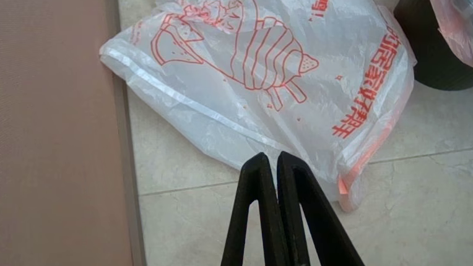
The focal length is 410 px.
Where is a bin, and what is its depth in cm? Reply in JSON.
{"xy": [433, 58], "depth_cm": 59.4}
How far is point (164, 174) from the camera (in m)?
0.679
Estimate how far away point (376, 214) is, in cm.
66.4
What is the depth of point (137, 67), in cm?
57.9
